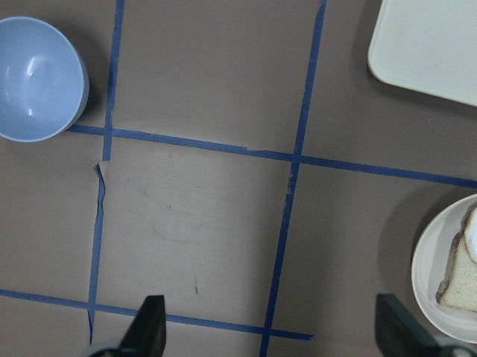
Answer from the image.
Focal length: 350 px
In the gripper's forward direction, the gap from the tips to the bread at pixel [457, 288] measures 267 millimeters.
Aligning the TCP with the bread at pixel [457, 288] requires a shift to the right.
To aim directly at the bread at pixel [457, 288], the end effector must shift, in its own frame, down.
